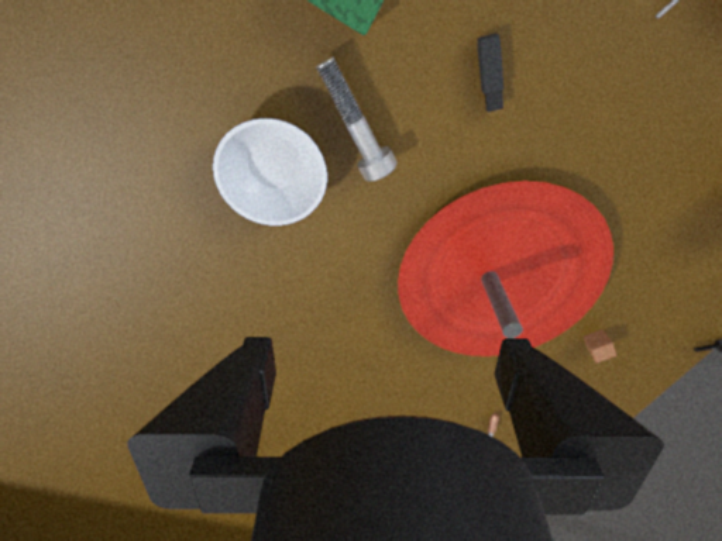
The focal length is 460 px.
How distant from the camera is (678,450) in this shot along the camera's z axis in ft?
6.402

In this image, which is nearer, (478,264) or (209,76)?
(209,76)

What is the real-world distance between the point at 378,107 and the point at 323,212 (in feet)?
0.345

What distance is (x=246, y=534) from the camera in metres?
0.749

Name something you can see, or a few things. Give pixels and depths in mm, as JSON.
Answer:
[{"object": "plate", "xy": [526, 254], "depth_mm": 449}, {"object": "cylinder", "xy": [501, 305], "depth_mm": 416}, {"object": "plug", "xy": [491, 71], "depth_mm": 345}, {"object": "cube", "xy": [600, 345], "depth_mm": 499}, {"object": "bolt", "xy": [357, 126], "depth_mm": 355}, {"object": "bowl", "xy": [270, 172], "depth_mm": 395}]

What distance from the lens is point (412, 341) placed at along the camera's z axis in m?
0.516

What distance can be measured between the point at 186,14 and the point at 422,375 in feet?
1.400

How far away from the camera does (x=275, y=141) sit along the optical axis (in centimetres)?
38.0

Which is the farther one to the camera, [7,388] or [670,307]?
[7,388]

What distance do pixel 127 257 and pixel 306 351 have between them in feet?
0.687

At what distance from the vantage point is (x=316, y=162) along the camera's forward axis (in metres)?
0.377

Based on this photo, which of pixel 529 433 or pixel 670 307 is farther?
pixel 670 307

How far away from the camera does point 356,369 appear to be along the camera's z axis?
0.539 meters

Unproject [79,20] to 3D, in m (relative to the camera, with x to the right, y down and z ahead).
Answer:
(-0.202, -0.180, 0.331)

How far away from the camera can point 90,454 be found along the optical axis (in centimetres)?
61.8

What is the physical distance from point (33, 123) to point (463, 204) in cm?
36.2

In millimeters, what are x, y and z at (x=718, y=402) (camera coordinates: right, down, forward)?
(1384, 511, 1779)

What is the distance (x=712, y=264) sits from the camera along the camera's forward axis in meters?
0.466
